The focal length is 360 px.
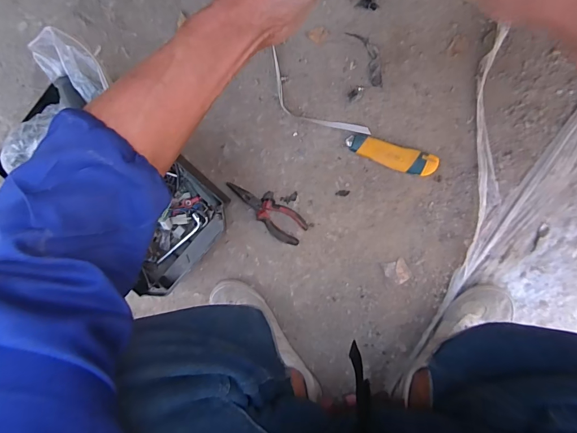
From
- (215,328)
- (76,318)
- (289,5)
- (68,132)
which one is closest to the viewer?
(76,318)

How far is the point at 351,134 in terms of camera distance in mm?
625

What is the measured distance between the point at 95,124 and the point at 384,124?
0.498 metres

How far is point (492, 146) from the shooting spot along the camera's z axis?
0.635 meters

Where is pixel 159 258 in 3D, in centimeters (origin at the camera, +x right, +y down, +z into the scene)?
(-23.6, 7.5, 64.7)

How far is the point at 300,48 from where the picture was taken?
0.612 meters

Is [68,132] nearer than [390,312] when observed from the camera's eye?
Yes

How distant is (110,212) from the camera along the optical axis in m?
0.261

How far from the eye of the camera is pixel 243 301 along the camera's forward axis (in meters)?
0.625

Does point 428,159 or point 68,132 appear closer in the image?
point 68,132

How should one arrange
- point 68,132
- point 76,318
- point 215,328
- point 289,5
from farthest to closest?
point 215,328, point 289,5, point 68,132, point 76,318

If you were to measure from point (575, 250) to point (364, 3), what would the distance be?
0.555m

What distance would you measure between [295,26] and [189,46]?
9.8 cm

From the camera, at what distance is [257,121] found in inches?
24.74

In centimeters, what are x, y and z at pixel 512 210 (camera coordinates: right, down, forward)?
(38.8, -1.0, 64.3)

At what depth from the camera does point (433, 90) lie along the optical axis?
62.7cm

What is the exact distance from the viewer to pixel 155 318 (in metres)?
0.369

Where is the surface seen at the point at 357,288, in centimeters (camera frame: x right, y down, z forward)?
(12.1, 12.8, 64.6)

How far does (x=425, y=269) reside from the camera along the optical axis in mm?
652

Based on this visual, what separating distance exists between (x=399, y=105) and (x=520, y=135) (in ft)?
0.695

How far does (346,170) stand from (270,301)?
0.894 ft

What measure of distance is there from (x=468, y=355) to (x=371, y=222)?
253 millimetres
